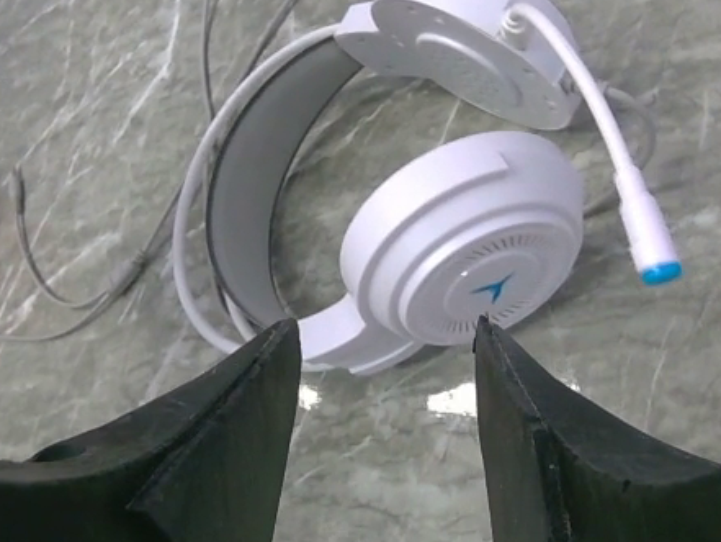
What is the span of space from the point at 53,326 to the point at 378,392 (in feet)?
0.85

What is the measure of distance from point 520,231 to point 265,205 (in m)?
0.19

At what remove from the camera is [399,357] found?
282 mm

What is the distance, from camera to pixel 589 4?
1.041 feet

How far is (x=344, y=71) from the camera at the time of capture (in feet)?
1.15

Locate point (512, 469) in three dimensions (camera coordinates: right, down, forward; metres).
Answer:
(0.022, 0.029, 0.093)

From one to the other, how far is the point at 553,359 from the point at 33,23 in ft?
1.91

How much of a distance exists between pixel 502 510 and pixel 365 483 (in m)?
0.20

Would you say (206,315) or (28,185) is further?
(28,185)

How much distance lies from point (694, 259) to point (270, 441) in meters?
0.21

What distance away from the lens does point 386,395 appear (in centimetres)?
30.6

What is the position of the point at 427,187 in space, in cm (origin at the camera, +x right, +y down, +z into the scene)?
(2.2, -2.7, 20.9)

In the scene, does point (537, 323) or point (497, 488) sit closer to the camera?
point (497, 488)

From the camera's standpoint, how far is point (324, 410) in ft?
1.05

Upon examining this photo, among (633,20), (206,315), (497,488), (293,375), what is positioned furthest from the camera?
(206,315)

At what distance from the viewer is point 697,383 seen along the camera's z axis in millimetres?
239

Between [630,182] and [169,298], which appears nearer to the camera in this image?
[630,182]

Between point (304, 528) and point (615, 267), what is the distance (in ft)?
0.61

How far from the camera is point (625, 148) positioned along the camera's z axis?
0.16 metres

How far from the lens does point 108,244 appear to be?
447 millimetres

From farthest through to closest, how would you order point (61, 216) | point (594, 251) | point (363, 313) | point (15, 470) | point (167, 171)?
1. point (61, 216)
2. point (167, 171)
3. point (594, 251)
4. point (363, 313)
5. point (15, 470)

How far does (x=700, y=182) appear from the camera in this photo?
0.26 meters

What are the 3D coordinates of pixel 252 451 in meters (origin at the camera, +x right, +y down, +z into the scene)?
(-0.018, 0.030, 0.109)
